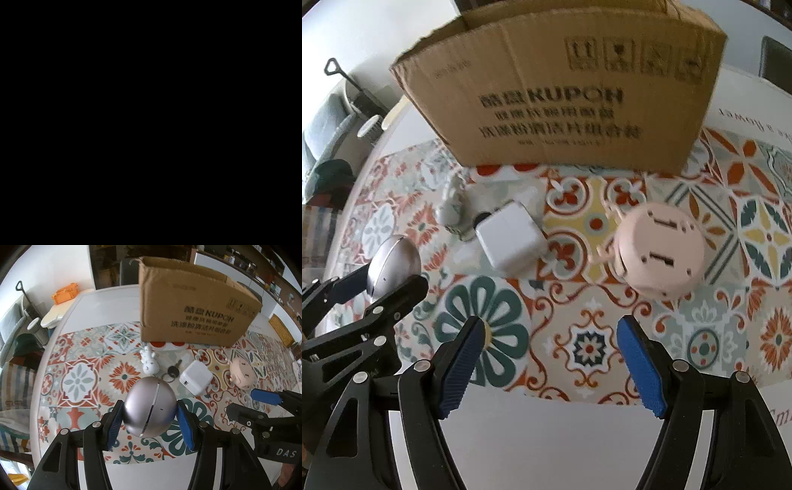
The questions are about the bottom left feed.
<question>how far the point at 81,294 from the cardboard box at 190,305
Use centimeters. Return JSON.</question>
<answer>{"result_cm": 50.8}</answer>
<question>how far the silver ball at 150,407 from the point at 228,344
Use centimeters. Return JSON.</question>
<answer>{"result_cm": 25.5}</answer>
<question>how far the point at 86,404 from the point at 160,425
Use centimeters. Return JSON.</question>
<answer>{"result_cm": 13.5}</answer>
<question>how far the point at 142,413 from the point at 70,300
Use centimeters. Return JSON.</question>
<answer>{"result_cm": 138.0}</answer>
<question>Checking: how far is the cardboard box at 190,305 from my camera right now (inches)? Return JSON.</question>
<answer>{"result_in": 5.7}</answer>
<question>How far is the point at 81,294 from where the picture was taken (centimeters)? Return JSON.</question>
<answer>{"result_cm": 37.2}</answer>
